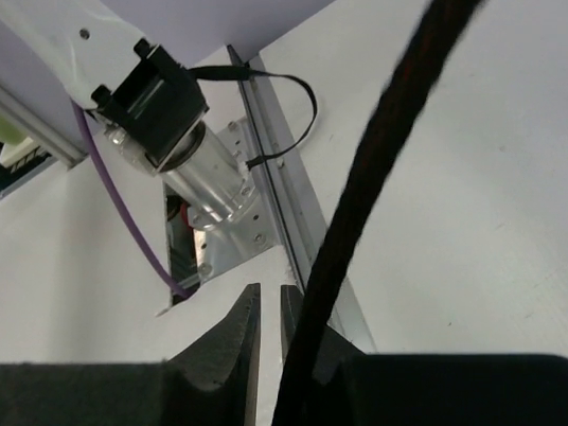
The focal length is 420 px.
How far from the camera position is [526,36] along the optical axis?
14.51 inches

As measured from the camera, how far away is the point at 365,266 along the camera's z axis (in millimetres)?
318

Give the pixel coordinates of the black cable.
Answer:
(386, 123)

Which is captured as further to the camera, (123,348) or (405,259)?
(123,348)

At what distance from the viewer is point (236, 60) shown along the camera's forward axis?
1.999ft

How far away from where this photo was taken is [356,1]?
0.534m

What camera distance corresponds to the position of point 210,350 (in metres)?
0.088

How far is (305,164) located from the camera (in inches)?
16.22

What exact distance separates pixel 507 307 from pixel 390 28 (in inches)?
13.37

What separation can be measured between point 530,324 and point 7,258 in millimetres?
666

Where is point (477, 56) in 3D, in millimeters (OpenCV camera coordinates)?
(174, -141, 383)

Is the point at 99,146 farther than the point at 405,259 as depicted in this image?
Yes

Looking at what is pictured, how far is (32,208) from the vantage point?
0.659m

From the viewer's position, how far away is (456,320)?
0.864ft

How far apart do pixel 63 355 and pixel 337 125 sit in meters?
0.372

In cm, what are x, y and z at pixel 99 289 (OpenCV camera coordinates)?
(-20.7, 8.6, 45.6)

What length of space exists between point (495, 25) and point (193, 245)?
13.94 inches

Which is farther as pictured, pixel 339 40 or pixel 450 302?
pixel 339 40
